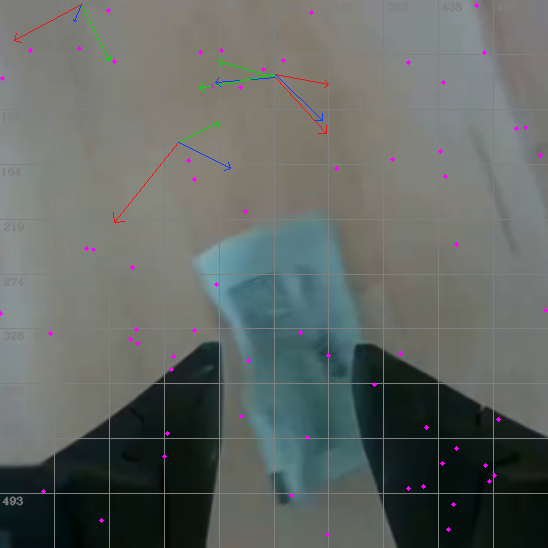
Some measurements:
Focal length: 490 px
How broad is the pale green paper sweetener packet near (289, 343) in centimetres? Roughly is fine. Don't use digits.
three centimetres
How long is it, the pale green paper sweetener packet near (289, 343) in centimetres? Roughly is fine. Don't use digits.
six centimetres
